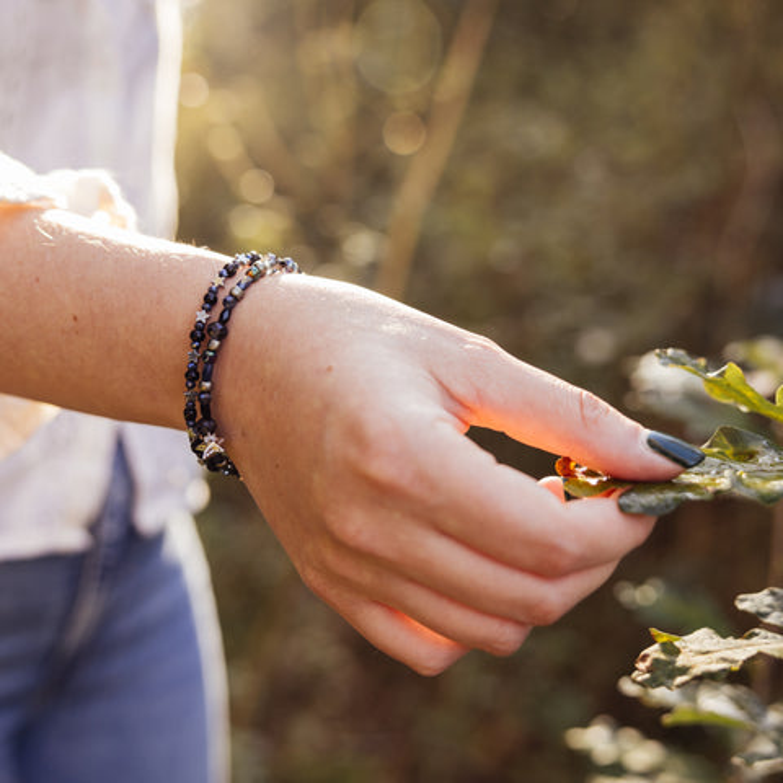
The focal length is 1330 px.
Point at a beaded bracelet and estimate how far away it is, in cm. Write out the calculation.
Location: (209, 354)
Endpoints: (199, 462), (243, 253)
Size in the image = sqrt((243 - 199)^2 + (462 - 253)^2) = 214 px
Real size ≈ 5.5 cm
Distance = focal length * real size / size in the image = 1330 * 5.5 / 214 = 34.2 cm
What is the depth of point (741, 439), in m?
0.34
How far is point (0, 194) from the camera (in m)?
0.35
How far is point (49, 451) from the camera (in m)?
0.49
